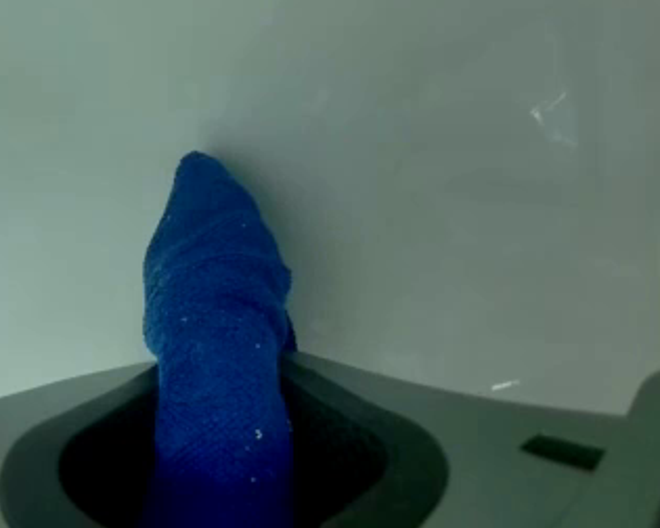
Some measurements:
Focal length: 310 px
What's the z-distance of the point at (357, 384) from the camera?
approx. 9.3 centimeters
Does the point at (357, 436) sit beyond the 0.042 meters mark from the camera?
yes
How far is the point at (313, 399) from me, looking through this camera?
approx. 8.7 centimeters
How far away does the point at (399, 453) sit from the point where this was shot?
approx. 6.7 centimeters
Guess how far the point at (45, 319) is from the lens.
approx. 13.5 centimeters
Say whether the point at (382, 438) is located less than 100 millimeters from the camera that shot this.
yes
